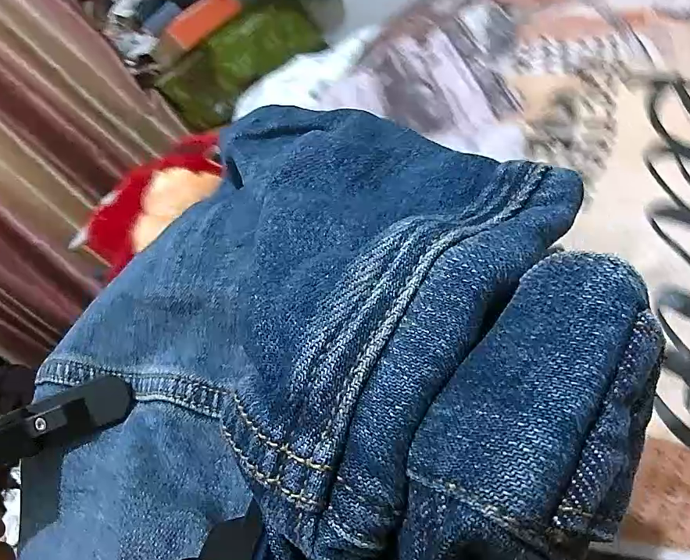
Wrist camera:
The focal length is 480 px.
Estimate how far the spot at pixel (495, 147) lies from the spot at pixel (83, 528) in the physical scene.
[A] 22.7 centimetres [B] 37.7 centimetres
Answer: B
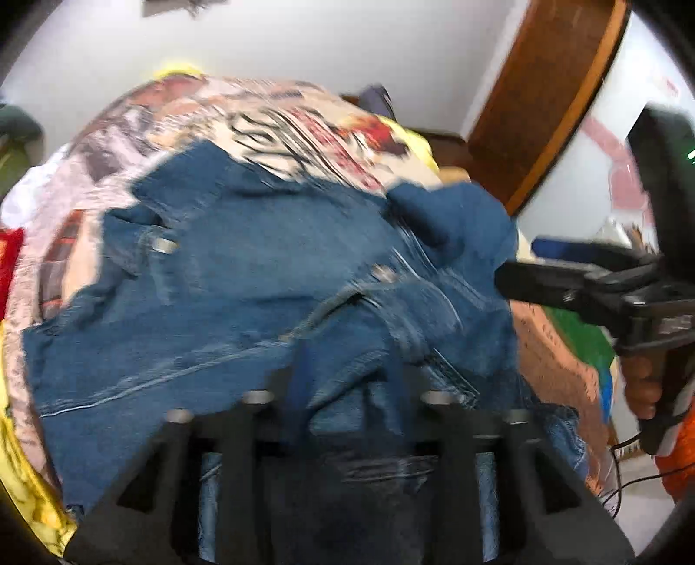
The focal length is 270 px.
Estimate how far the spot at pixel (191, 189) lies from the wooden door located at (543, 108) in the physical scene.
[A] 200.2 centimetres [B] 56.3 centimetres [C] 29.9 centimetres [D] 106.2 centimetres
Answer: A
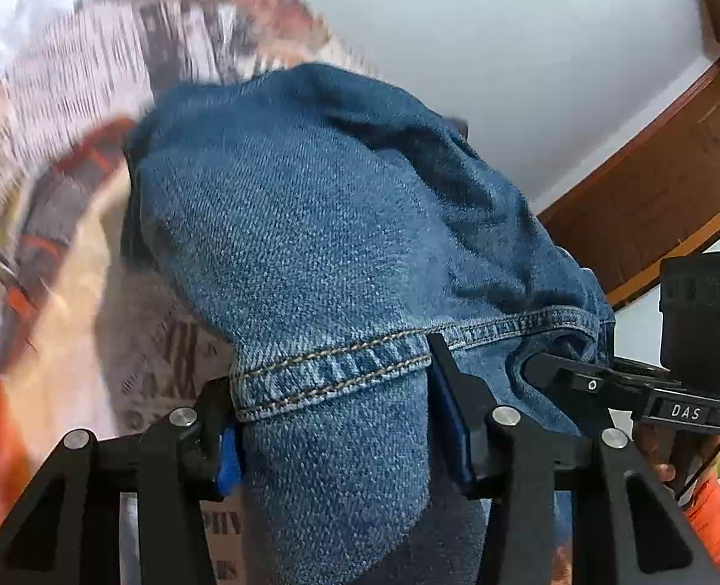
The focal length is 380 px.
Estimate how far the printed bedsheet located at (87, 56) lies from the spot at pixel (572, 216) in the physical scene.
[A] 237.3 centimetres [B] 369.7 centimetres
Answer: A
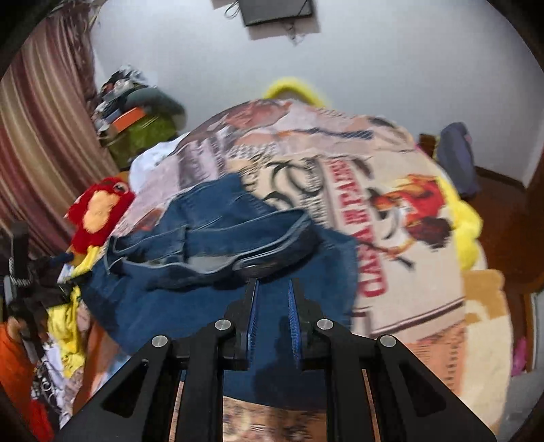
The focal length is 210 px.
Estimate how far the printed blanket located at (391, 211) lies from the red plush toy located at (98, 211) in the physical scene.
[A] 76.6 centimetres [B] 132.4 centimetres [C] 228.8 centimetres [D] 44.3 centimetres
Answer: A
